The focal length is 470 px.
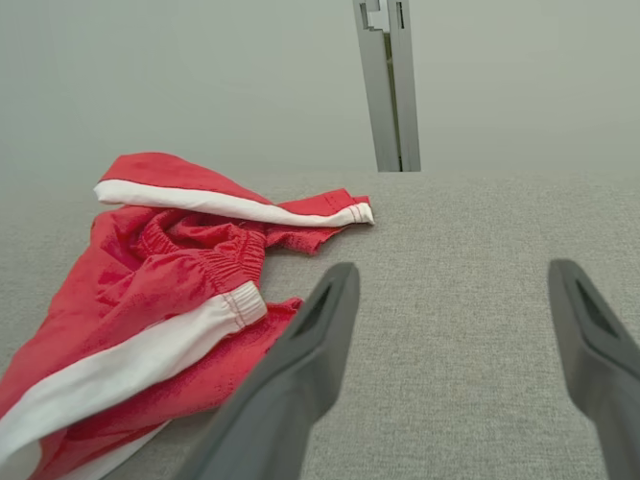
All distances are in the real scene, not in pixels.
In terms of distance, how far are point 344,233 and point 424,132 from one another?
44.3 cm

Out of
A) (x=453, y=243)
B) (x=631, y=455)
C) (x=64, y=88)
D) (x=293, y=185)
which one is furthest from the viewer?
(x=64, y=88)

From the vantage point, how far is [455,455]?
20.1cm

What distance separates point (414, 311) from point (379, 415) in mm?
72

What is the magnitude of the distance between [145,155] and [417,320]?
0.245m

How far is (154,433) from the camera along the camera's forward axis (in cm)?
25.1

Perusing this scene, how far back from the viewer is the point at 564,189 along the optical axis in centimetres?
38.5

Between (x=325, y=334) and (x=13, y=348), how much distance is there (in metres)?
0.309

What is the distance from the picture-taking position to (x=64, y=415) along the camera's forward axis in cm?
20.1

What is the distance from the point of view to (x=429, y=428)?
8.47 inches

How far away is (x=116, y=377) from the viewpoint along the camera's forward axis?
0.213m

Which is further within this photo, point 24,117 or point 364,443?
point 24,117

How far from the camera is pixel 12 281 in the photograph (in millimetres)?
406

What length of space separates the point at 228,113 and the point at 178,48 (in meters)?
0.120

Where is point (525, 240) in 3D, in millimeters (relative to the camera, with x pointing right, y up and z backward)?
(146, -1, -320)

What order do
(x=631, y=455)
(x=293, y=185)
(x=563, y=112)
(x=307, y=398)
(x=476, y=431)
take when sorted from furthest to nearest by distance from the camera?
(x=563, y=112) > (x=293, y=185) > (x=476, y=431) > (x=307, y=398) > (x=631, y=455)

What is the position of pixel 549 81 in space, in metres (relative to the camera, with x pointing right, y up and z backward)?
(0.332, 0.235, -0.641)

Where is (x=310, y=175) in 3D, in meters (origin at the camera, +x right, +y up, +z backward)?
(-0.008, 0.066, -0.505)

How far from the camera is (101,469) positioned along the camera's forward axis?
24.4 cm

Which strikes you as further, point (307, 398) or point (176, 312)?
point (176, 312)

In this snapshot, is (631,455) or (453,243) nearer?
(631,455)

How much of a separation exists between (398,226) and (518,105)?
433mm

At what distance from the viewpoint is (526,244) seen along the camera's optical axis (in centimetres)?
31.5
